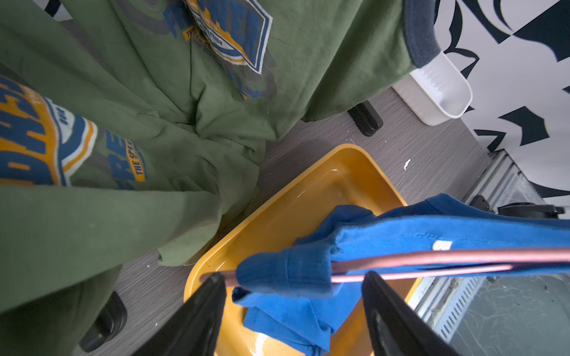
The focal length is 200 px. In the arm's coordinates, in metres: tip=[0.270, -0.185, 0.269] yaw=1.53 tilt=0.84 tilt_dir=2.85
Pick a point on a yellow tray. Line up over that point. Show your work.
Yellow tray: at (345, 179)
Spot straight below the gripper: (286, 281)
Gap right in the image ~ 0.186 m
Gap up in the image ~ 0.137 m
Image right, in the arm's axes = (cos(yaw), sin(yaw)) = (cos(1.53), sin(1.53)) = (0.041, 0.999)
Image up, in the arm's axes = (-sin(yaw), cos(yaw)) = (-0.999, 0.041)
Move = gap right * image right + gap up * image up = 0.186 * (0.041, 0.999) + 0.137 * (-0.999, 0.041) = (-0.129, 0.191) m
Goal = tip + move = (0.270, -0.185) + (-0.129, 0.191) = (0.141, 0.006) m
Distance to move = sqrt((-0.129)**2 + 0.191**2) = 0.230 m
Lined up to begin with (within 0.02 m)? 0.230 >= 0.02, so no
